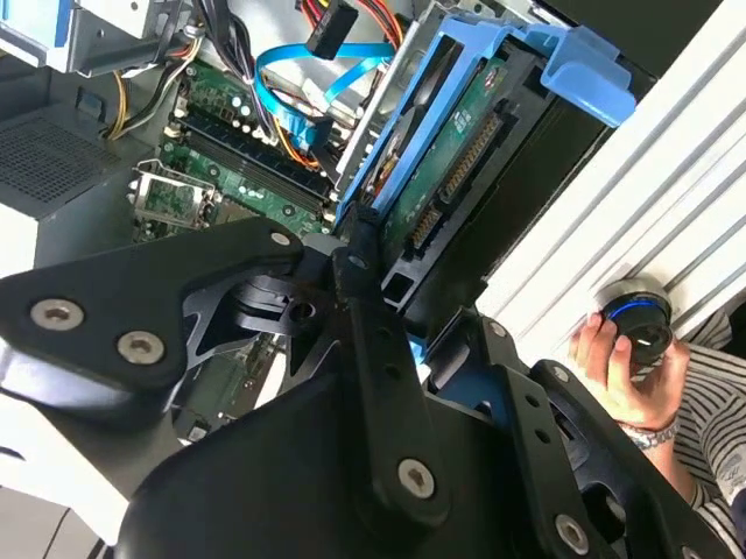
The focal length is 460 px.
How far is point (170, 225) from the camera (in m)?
0.452
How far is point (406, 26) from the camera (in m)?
0.319
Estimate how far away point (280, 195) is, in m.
0.412
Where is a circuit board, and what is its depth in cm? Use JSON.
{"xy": [472, 122], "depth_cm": 11.8}
